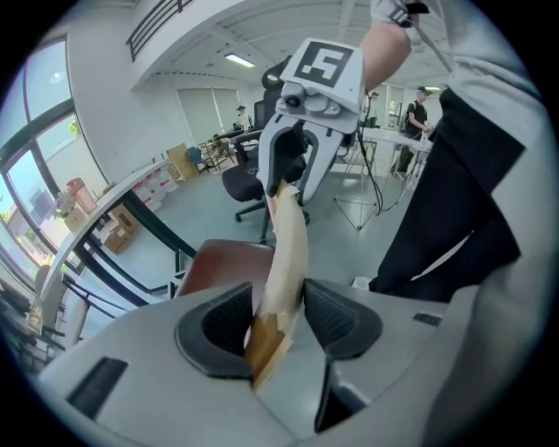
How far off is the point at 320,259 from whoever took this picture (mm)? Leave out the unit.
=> 856
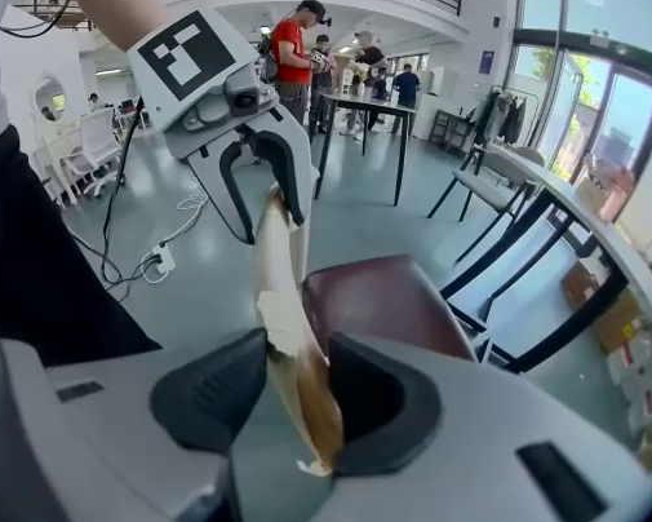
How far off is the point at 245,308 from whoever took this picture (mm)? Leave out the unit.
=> 880
